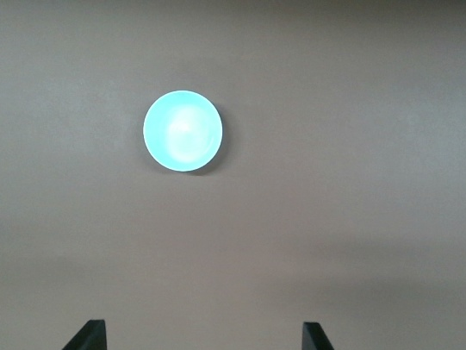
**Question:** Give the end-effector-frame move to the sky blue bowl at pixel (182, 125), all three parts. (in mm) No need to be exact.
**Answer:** Left by 62 mm / up by 149 mm / forward by 395 mm

